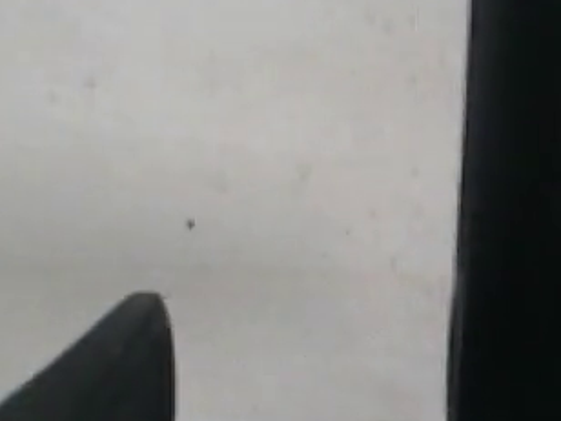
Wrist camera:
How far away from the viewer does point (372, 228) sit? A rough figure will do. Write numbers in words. six inches
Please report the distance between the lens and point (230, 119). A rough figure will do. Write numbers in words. six inches
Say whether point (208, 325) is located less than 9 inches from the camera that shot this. yes
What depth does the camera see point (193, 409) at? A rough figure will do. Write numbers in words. seven inches
